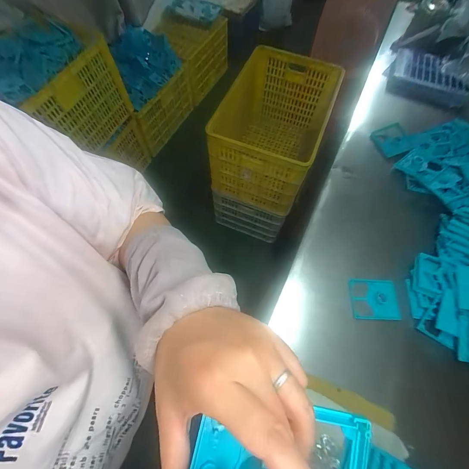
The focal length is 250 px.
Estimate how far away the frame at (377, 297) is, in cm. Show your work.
Opposite edges: (349, 298), (397, 298)
Actual size ≈ 12.0 cm
Size in pixels = 397 - 349 = 48 px
Distance = focal length · actual size / size in pixels = 250 · 12.0 / 48 = 62.5 cm
